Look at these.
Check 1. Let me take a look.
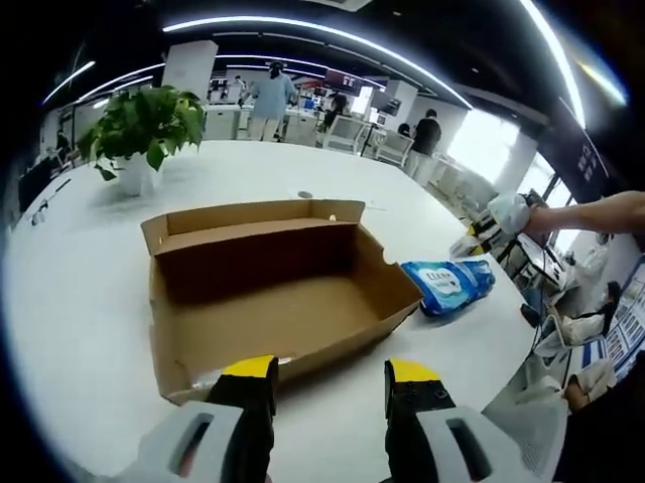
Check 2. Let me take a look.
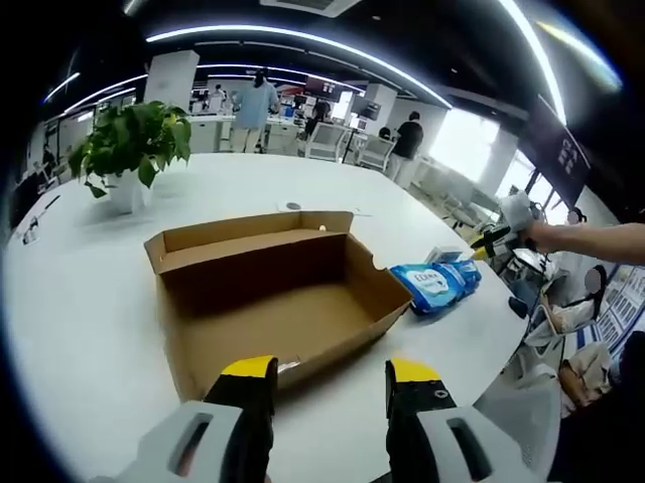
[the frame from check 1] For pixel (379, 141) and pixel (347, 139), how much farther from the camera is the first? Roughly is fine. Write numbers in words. Fifty-seven centimetres
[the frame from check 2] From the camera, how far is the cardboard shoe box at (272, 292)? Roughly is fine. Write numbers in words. Thirty-two centimetres
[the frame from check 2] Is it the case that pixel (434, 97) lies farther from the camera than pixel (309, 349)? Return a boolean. True
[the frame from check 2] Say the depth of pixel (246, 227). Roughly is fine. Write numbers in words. Thirty-eight centimetres
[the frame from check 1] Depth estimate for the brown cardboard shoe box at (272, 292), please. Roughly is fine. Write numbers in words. Twenty-nine centimetres
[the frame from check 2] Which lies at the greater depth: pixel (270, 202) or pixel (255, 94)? Pixel (255, 94)
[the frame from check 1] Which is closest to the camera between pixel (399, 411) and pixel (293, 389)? Pixel (399, 411)
